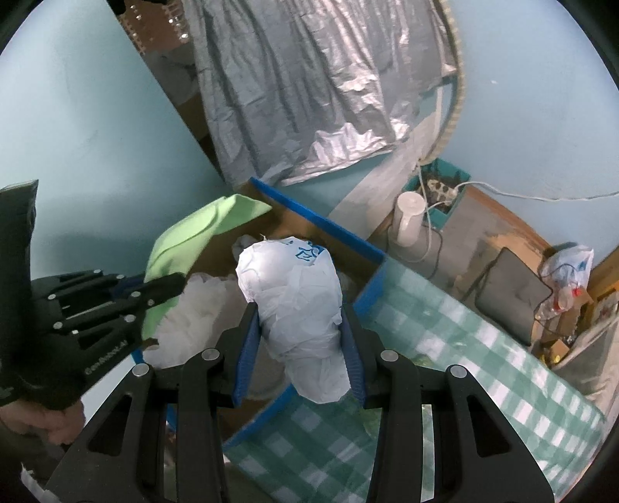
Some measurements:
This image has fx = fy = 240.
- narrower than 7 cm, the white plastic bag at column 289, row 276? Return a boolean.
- True
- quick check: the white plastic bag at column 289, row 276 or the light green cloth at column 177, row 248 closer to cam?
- The white plastic bag
